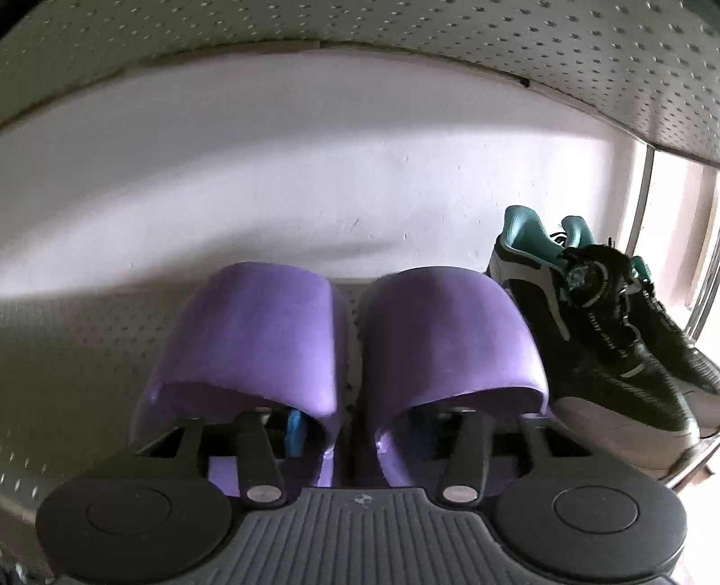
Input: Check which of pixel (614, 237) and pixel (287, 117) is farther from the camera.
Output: pixel (614, 237)
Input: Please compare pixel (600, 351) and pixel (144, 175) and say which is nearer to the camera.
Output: pixel (600, 351)
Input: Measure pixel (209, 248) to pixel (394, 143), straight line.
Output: about 9.0 inches
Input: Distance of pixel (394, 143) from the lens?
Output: about 12.7 inches
